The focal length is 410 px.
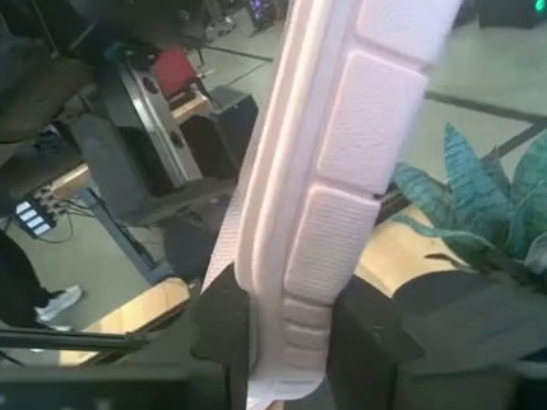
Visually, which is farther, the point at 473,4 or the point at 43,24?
the point at 473,4

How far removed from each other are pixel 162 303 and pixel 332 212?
71.5 centimetres

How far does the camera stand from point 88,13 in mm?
122

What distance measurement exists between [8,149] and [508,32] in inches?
146.79

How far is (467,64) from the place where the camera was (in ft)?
9.887

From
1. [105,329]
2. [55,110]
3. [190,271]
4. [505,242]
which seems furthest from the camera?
[105,329]

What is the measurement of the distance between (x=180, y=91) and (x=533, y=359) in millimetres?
2025

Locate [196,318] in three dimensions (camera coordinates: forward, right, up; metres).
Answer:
(0.069, -0.013, -0.019)

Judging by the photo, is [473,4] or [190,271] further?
[473,4]

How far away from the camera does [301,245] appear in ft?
0.271

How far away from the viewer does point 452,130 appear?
37.5cm

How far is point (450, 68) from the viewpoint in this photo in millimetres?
3094

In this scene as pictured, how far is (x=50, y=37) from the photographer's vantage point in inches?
5.26

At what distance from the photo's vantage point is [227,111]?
2.518 metres

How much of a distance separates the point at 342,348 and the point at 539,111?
262.1 cm

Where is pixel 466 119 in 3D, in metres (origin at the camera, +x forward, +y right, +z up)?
(2.481, 1.132, 0.508)

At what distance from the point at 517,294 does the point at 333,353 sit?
23.3 centimetres

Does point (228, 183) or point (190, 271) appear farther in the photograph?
point (190, 271)

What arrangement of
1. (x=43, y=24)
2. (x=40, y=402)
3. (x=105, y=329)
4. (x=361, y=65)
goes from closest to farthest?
(x=40, y=402)
(x=361, y=65)
(x=43, y=24)
(x=105, y=329)

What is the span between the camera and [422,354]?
0.060m

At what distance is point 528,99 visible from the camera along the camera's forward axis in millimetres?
2366

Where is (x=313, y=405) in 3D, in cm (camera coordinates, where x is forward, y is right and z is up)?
(26.8, 2.6, -13.2)

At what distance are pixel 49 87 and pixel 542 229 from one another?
36.6 cm
